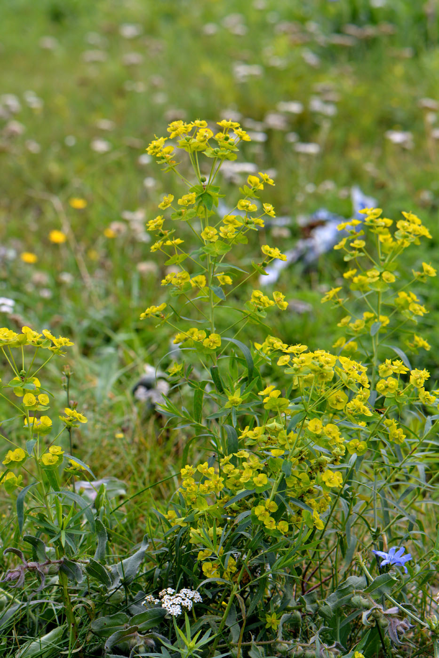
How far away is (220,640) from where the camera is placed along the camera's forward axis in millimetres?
2672

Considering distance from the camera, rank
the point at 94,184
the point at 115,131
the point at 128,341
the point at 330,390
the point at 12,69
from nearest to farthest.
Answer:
the point at 330,390 < the point at 128,341 < the point at 94,184 < the point at 115,131 < the point at 12,69

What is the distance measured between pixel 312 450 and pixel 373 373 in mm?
580

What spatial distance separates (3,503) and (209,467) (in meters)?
1.43

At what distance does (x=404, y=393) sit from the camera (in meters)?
2.65

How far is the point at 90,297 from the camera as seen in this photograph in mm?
6199

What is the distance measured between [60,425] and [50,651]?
6.57 feet

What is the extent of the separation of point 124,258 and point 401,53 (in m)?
4.08

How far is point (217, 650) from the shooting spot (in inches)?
102

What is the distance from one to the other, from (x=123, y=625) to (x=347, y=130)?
6.81 meters

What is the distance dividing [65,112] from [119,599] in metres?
8.00

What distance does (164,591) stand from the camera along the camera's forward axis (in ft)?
8.43

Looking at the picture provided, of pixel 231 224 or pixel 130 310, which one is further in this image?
pixel 130 310

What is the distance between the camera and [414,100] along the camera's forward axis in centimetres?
912

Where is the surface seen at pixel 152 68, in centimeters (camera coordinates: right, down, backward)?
(-63, -243, -1157)

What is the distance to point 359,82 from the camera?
32.6ft

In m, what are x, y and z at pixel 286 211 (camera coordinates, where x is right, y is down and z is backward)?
(0.40, -0.70, -7.41)

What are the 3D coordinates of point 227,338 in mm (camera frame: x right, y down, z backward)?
(16, 20, -2645)

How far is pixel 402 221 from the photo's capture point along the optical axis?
290 cm

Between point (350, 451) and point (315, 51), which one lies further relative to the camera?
point (315, 51)

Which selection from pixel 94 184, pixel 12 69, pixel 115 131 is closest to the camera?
pixel 94 184

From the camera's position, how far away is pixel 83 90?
11.1 metres

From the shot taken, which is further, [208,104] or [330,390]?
[208,104]
